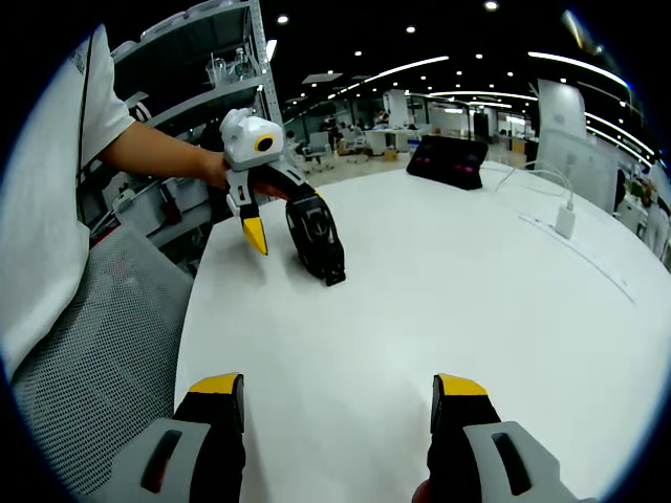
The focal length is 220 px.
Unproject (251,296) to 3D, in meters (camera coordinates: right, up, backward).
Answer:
(-0.106, -0.036, -0.256)

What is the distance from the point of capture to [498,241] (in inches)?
9.74

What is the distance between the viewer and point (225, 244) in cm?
39.9

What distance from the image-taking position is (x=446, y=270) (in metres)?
0.224

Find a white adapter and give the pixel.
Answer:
[566,220]

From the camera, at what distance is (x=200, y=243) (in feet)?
4.858

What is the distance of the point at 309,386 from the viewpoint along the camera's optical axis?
0.490 feet

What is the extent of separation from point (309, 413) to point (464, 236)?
283 millimetres

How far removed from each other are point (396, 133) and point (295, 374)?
5.086 m

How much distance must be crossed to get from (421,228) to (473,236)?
7.9 cm

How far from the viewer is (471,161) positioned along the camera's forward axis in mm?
427

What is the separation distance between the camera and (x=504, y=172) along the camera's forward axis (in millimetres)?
564

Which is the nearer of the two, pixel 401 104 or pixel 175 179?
pixel 175 179

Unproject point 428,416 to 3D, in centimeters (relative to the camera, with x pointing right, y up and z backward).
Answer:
(6.0, -9.9, -11.4)

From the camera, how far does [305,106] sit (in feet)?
14.927

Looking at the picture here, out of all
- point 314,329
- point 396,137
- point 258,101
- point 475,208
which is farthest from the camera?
point 396,137

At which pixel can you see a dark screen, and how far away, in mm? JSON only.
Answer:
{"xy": [451, 161], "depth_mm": 475}

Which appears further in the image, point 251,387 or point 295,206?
point 295,206

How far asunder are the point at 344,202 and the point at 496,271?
0.338 m
